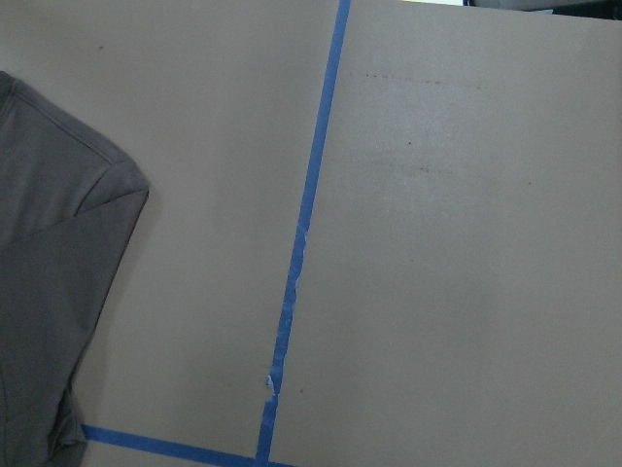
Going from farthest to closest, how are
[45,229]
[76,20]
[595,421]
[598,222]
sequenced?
[76,20]
[45,229]
[598,222]
[595,421]

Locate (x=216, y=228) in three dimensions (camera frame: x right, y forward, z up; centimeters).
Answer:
(-7.9, 37.1, 0.3)

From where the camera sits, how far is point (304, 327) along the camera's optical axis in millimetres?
349

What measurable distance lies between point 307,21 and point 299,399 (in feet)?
1.064

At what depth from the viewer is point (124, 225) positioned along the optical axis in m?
0.373

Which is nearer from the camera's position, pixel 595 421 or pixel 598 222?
pixel 595 421

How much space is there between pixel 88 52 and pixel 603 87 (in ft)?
1.496

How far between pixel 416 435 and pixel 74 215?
326 millimetres

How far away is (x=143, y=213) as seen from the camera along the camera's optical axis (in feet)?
1.243

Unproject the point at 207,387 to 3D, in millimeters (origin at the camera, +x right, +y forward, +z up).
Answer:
(-80, 343, -119)

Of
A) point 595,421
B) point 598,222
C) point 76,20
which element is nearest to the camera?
point 595,421

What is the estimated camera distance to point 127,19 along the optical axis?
421 mm

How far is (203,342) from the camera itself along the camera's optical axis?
35.1 centimetres

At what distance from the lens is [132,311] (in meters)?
0.360

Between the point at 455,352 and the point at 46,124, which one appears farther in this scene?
the point at 46,124

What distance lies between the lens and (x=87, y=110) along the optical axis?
1.323ft

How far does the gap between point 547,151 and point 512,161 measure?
0.099 ft

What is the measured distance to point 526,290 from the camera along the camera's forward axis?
345 millimetres

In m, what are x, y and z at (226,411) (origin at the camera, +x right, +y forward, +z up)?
(-0.064, 0.338, -0.135)

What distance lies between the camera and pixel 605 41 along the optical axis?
0.386m

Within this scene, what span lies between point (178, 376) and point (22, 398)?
0.123m

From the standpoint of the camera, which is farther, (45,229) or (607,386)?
(45,229)

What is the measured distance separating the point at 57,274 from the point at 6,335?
0.203 ft
